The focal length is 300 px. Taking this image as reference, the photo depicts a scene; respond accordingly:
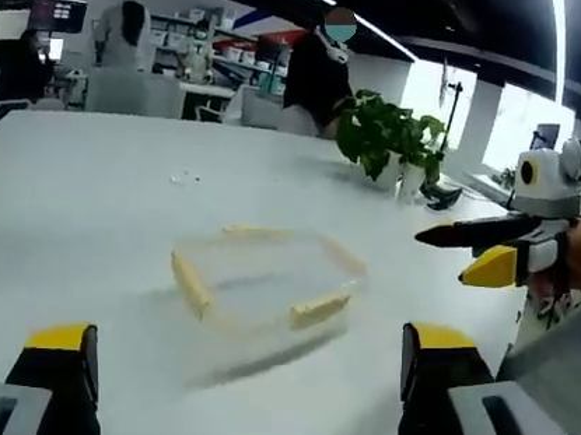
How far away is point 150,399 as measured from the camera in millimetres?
169

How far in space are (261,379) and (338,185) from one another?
0.646m

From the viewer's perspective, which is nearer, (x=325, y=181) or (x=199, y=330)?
(x=199, y=330)

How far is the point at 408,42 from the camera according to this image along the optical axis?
16.939 ft

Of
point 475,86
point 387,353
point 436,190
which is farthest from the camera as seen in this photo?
point 475,86

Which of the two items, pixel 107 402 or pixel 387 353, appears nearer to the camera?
pixel 107 402

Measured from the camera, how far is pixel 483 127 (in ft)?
15.947

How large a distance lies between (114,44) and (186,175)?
231.2cm

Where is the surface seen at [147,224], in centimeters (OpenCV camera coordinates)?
(-19.2, 1.2, 37.0)

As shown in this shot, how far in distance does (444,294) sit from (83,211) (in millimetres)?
559

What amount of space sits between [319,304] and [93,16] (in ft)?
19.011

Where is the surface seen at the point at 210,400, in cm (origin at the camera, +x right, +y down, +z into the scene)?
(-5.6, 14.0, 18.7)

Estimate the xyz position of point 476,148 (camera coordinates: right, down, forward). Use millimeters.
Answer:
(3784, -1262, 5005)

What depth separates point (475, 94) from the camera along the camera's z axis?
16.031ft

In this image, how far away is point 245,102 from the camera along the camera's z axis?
2.670 meters

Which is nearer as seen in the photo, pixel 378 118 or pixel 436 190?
pixel 378 118

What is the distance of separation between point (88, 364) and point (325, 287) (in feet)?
1.039

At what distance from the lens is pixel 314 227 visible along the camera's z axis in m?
0.524

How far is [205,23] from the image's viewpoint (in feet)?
15.759

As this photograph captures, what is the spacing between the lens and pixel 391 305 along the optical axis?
368 millimetres

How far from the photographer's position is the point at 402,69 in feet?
18.456

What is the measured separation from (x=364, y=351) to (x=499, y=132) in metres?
6.213

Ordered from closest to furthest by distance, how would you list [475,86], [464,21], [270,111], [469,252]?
[469,252] < [270,111] < [464,21] < [475,86]
